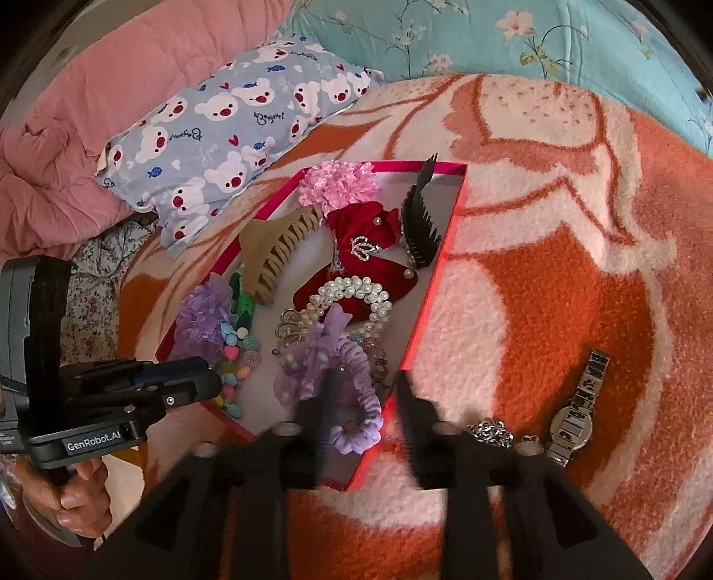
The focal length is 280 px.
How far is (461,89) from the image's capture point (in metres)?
0.325

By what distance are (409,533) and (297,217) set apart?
26.9 cm

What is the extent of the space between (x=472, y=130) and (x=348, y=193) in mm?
210

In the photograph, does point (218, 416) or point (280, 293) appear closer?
point (218, 416)

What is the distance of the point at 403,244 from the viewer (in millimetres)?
218

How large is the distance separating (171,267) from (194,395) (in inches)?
12.11

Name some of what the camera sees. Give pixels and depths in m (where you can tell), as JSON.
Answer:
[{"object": "silver watch", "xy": [575, 415], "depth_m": 0.119}, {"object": "red bow", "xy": [369, 241], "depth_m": 0.224}, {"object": "purple scrunchie", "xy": [356, 401], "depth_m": 0.124}, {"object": "teal quilt", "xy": [490, 35]}, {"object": "bear-print pillow", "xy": [222, 130], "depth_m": 0.334}, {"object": "red-rimmed box", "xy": [427, 304], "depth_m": 0.158}]

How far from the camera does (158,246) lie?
0.418 meters

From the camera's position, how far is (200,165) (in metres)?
0.340

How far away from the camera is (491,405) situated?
143 mm

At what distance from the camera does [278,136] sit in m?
0.404

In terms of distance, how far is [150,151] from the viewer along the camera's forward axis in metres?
0.298

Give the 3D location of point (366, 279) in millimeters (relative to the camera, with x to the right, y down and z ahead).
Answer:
(3, -18, 183)

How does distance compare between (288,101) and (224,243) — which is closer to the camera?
(224,243)

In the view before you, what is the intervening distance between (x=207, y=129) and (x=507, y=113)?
1.517 ft

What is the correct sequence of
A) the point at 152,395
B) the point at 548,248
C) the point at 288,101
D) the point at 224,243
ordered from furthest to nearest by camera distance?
the point at 288,101
the point at 224,243
the point at 548,248
the point at 152,395

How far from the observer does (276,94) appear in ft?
1.177

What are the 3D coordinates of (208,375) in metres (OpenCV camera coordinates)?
(-0.096, 0.043, 0.149)
